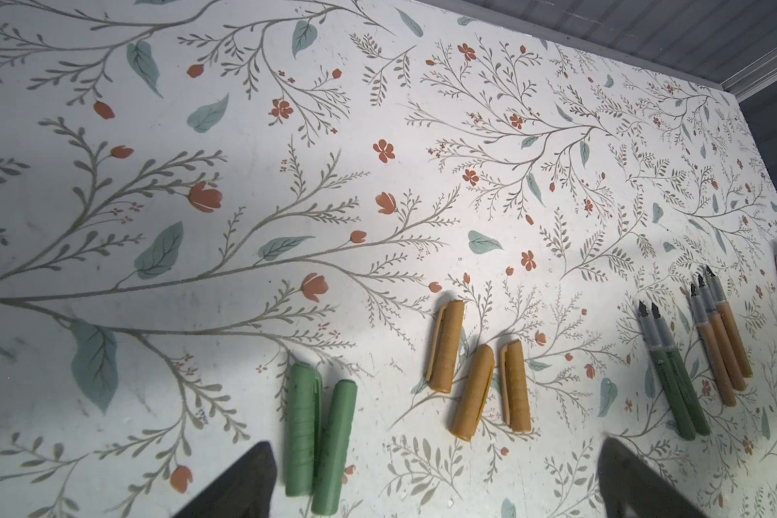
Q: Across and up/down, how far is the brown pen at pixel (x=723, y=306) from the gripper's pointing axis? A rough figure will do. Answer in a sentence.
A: The alignment correction needed for the brown pen at pixel (x=723, y=306) in the gripper's frame is 33 cm to the right and 11 cm down.
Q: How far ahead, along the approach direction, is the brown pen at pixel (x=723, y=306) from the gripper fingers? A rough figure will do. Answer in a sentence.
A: I'd say 25 cm.
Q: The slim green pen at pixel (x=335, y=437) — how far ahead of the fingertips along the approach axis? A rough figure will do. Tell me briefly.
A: Around 5 cm forward.
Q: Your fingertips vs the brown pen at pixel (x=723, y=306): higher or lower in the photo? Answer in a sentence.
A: The fingertips are lower in the photo.
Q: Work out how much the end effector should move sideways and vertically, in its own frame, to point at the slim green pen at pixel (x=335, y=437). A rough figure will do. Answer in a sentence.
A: The alignment correction needed for the slim green pen at pixel (x=335, y=437) in the tool frame is 5 cm to the left and 6 cm down.
